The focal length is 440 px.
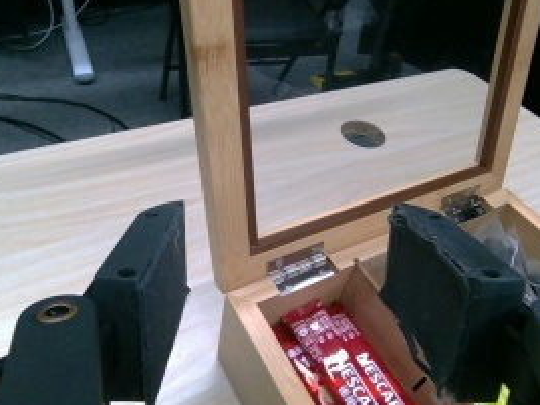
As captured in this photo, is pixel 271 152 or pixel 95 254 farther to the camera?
pixel 95 254

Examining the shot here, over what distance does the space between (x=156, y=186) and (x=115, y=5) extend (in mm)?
2057

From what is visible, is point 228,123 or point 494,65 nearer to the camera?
point 228,123

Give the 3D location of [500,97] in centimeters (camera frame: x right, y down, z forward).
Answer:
(15.0, -6.8, 29.3)

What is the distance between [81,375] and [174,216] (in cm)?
4.7

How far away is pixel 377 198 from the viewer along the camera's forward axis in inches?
10.77

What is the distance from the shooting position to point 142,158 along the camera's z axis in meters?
0.404

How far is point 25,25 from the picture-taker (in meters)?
1.511

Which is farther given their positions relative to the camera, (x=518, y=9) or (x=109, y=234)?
(x=109, y=234)

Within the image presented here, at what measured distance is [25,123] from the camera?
1.372m

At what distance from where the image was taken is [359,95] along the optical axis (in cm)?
24.1

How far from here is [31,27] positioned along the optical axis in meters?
1.786

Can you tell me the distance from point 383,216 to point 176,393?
0.545 ft

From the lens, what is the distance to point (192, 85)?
188 mm

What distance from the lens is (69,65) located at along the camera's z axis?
5.415 ft

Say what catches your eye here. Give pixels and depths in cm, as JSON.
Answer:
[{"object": "tabletop", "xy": [363, 133], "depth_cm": 25.3}]

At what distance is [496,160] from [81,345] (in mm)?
317

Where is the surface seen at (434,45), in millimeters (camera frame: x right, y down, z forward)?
(94, -91, 259)
